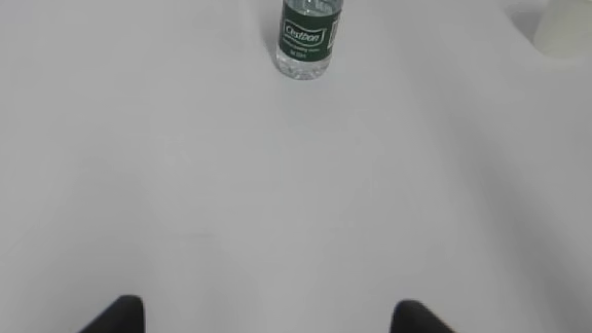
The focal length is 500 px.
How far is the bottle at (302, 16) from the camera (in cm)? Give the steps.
Physical size ≈ 5.5 cm
Edges: (281, 13), (338, 21)
Size in the image = √((338 - 281)² + (21 - 13)²) = 58 px
Distance from the camera = focal length × physical size / size in the image = 500 × 5.5 / 58 = 47.4 cm
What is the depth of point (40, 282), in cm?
36.2
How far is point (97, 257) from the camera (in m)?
0.377
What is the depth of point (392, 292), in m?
0.376
